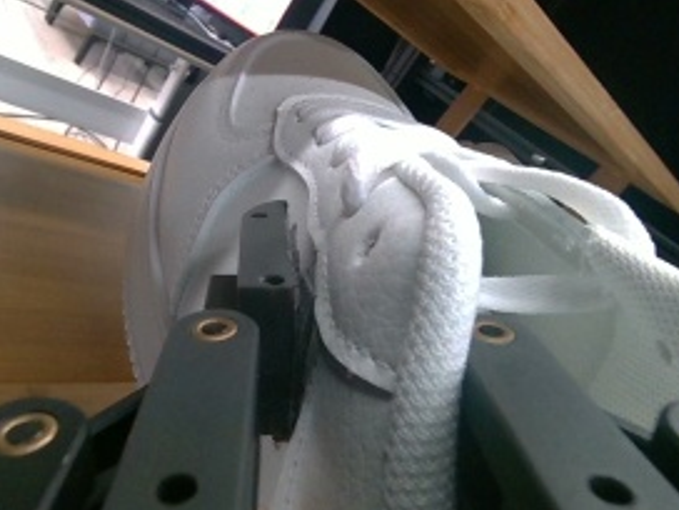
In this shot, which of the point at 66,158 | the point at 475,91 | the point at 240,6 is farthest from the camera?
the point at 240,6

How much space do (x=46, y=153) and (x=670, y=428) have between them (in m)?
0.34

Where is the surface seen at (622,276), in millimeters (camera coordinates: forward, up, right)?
(100, -4, 49)

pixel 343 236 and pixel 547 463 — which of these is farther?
pixel 343 236

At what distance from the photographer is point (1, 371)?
17.9cm

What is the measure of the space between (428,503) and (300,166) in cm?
8.0

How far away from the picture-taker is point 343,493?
3.11 inches

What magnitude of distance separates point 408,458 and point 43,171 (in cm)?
29.6

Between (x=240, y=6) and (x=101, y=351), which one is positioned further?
(x=240, y=6)

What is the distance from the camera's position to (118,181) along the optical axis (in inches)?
13.51

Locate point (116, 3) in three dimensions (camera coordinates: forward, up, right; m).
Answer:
(1.113, 0.536, -0.477)

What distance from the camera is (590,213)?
116 mm

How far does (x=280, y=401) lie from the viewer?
0.281 ft

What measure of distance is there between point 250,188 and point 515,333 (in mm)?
81

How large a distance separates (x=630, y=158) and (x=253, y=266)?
27.2 centimetres

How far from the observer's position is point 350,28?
5.275 ft

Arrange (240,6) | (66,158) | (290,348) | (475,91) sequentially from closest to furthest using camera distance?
(290,348) < (66,158) < (475,91) < (240,6)

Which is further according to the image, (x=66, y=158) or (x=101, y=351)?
(x=66, y=158)

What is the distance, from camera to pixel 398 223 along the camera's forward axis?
8.7cm

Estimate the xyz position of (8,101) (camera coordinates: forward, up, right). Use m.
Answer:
(1.623, 0.489, -1.051)

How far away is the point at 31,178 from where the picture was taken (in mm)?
281

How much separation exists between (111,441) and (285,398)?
0.094 ft

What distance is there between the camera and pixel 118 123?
1900 mm
